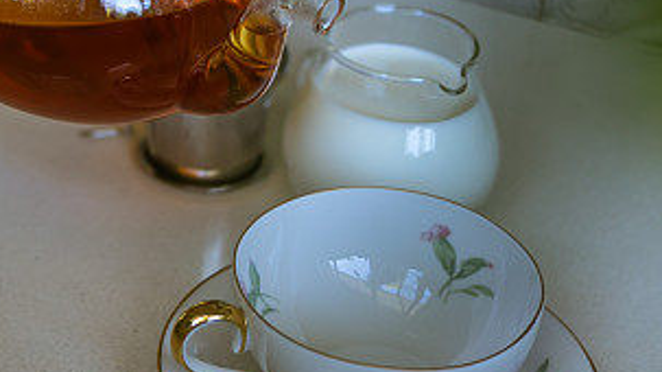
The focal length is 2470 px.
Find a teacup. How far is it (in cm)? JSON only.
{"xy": [376, 318], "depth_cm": 85.8}
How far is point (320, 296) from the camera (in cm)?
86.0
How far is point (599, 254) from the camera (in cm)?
94.2
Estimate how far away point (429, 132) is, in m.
0.91
